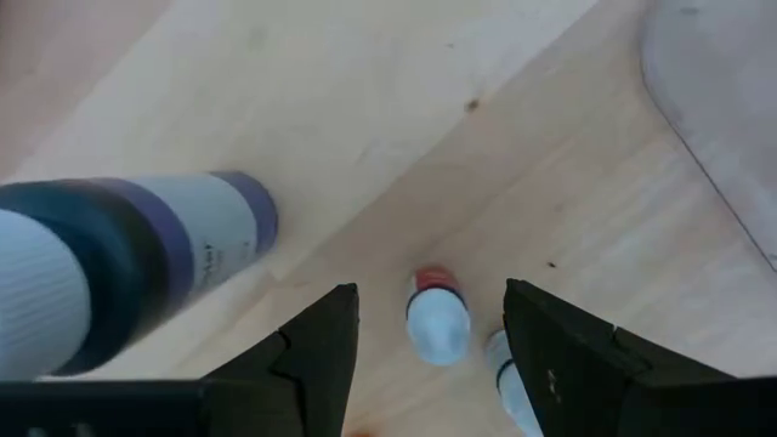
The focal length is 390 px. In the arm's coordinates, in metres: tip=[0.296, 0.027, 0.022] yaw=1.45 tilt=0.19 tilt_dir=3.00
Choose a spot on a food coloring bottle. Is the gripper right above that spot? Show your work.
Food coloring bottle: at (438, 318)
Going straight down, the gripper lands at: (426, 285)
Error right in the picture ~ 0.003 m
Error up in the picture ~ -0.007 m
Picture right, in the arm's axes = (cos(yaw), sin(yaw)) = (cos(1.45), sin(1.45)) = (0.121, 0.993)
Picture up, in the arm's axes = (-sin(yaw), cos(yaw)) = (-0.993, 0.121)
Move = error right * picture right + error up * picture up = 0.003 * (0.121, 0.993) + (-0.007) * (-0.993, 0.121) = (0.007, 0.002) m
Goal = tip + move = (0.296, 0.027) + (0.007, 0.002) = (0.303, 0.029) m
Length of the move = sqrt(0.007**2 + 0.002**2) = 0.007 m
Lined up (within 0.02 m)? 0.007 < 0.02, so yes
